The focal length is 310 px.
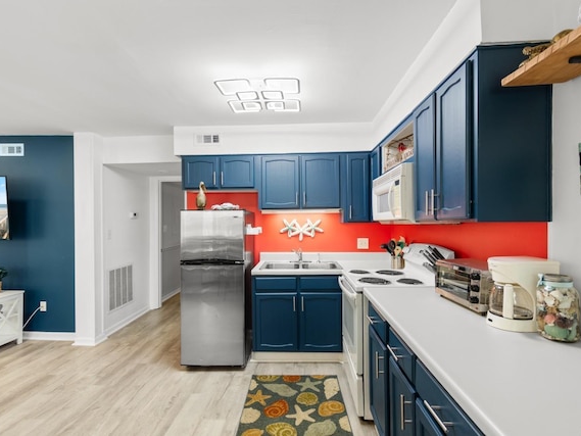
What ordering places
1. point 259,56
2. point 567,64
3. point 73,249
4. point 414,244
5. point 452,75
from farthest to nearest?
point 73,249 → point 414,244 → point 259,56 → point 452,75 → point 567,64

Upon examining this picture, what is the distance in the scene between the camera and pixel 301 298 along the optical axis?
3.05 m

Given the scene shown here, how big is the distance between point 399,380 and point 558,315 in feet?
2.28

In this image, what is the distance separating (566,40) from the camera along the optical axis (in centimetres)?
98

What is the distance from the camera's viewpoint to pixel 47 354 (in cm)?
320

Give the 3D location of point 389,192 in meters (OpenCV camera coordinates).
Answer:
(0.74, -0.19, 2.30)

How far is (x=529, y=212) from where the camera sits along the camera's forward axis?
1389 mm

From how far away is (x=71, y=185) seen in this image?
357 cm

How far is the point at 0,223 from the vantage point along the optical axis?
130 inches

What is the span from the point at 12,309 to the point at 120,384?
6.19ft

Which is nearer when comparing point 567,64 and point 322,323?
point 567,64

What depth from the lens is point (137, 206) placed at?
176 inches

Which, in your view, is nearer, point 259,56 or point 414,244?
point 259,56

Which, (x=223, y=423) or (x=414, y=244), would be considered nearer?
(x=223, y=423)

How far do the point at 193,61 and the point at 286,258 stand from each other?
2.36m

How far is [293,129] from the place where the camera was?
3.34 metres

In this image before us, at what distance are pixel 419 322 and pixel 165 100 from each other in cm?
255

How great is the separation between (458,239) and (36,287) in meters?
4.51

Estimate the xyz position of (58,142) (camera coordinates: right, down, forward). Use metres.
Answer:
(-2.77, -0.90, 3.58)

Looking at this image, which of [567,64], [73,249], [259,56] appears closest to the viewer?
[567,64]

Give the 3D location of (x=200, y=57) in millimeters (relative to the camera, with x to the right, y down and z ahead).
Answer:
(-581, -1033, 1954)

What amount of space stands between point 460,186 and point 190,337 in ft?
8.66

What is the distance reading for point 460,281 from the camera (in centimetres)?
166
